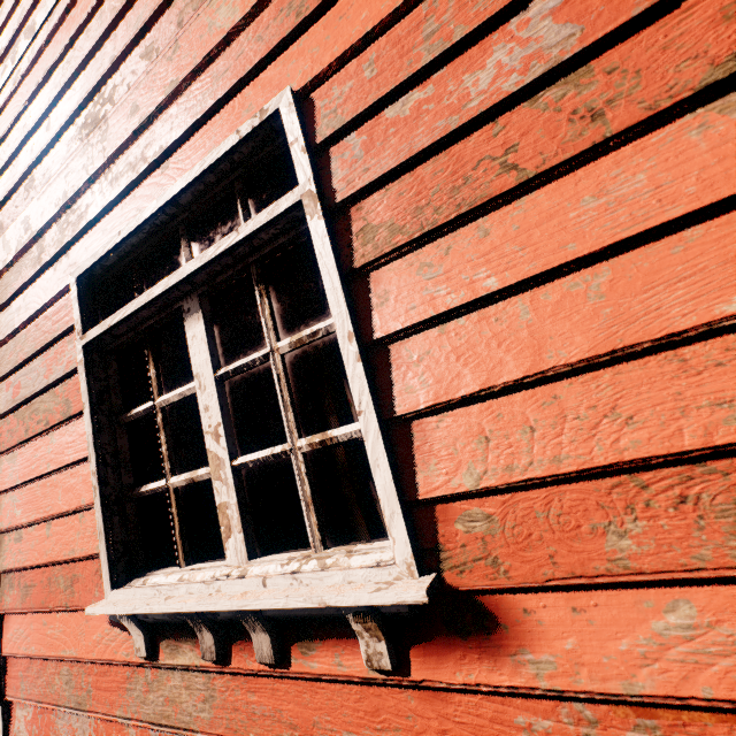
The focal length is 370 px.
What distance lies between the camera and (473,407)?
89 cm

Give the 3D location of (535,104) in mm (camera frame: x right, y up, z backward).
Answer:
(387, 611, -852)

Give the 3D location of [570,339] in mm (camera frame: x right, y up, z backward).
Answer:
(433, 60, -786)

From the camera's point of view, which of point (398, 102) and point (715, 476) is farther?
point (398, 102)

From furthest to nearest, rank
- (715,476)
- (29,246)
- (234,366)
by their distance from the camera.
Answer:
(29,246)
(234,366)
(715,476)

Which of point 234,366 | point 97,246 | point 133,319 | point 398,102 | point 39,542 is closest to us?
point 398,102

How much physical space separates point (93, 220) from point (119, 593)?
5.42 feet

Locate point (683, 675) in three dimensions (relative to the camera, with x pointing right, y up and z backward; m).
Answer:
(0.58, -0.56, -0.68)

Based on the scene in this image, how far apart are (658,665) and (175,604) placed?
4.28 feet

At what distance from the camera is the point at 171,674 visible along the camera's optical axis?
1.36 metres

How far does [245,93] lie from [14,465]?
7.49ft

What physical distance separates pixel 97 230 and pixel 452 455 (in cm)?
193

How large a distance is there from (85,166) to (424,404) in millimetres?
2054

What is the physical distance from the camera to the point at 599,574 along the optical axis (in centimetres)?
74

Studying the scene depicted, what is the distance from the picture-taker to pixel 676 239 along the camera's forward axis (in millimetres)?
719

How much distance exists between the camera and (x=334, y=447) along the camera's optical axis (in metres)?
1.25

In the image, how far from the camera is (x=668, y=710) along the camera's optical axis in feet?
2.28

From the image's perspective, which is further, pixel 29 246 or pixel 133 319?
pixel 29 246

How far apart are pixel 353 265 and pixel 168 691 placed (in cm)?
167

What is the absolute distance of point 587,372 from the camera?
2.56 feet

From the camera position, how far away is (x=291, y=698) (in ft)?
3.61

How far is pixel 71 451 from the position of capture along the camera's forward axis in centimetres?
175

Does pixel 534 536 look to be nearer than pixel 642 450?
No
